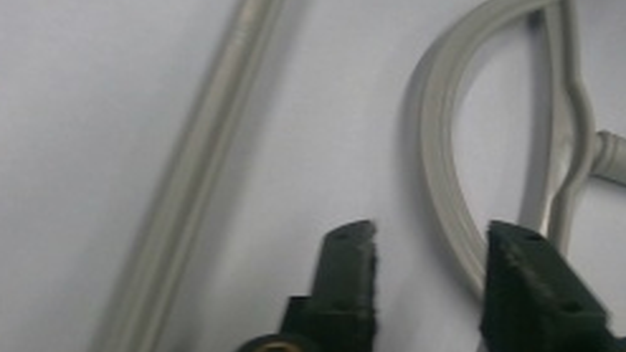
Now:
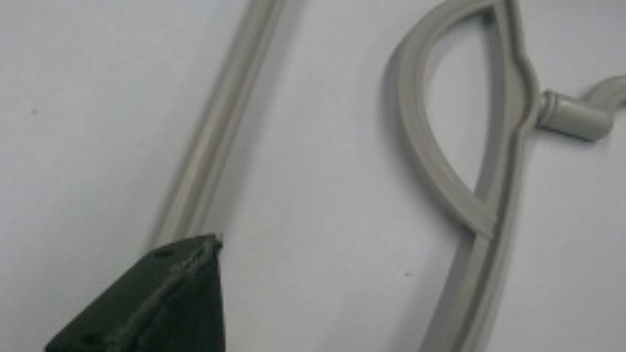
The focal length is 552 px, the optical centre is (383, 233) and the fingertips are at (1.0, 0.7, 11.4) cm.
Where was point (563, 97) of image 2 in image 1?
[624, 141]
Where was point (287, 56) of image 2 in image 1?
[287, 71]
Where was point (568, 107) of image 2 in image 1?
out of view
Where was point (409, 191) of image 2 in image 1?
[426, 259]
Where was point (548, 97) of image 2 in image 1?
[605, 140]
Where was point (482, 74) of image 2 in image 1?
[525, 98]
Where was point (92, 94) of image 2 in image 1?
[39, 119]
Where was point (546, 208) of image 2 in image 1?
[590, 281]
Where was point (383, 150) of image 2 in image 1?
[398, 203]
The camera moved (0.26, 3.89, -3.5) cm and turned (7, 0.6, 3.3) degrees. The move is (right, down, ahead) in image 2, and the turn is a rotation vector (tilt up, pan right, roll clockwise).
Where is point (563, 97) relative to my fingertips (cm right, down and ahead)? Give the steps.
In image 1: (624, 141)
Lens distortion: small
Corrected for the turn = (624, 141) rotated by (-7, -0.6, -3.3) degrees = (610, 196)
Disparity in y = 196 − 97 = 99 px
Pixels from centre = 196 − 233 = -37 px
Depth = (focal length × move down − pixels from centre × move ahead) / disparity = (552 × 3.89 − (-37) × (-3.5)) / 99 = (2147.28 − 129.5) / 99 = 2017.78 / 99 = 20.4 cm
Right of the camera = (x − centre x) × depth / focal length = (563 − 383) × 20.4 / 552 = 6.7 cm
Down from the camera = (y − centre y) × depth / focal length = (97 − 233) × 20.4 / 552 = -5.0 cm
Offset = (right, down, depth) − fingertips = (6.7, -5.0, 20.4) − (1.0, 0.7, 11.4) = (5.7, -5.7, 9.0) cm
If I closed now, would that point be between the fingertips? no
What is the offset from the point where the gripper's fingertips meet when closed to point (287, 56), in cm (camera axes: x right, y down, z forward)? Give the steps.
In image 1: (287, 71)
Lens distortion: small
Corrected for the turn = (287, 71) rotated by (-7, -0.6, -3.3) degrees = (277, 148)
Disparity in y = 148 − 56 = 92 px
Pixels from centre = 148 − 233 = -85 px
Depth = (focal length × move down − pixels from centre × move ahead) / disparity = (552 × 3.89 − (-85) × (-3.5)) / 92 = (2147.28 − 297.5) / 92 = 1849.78 / 92 = 20.1 cm
Right of the camera = (x − centre x) × depth / focal length = (287 − 383) × 20.1 / 552 = -3.5 cm
Down from the camera = (y − centre y) × depth / focal length = (56 − 233) × 20.1 / 552 = -6.4 cm
Offset = (right, down, depth) − fingertips = (-3.5, -6.4, 20.1) − (1.0, 0.7, 11.4) = (-4.5, -7.1, 8.7) cm
If I closed now, would that point be between the fingertips? no
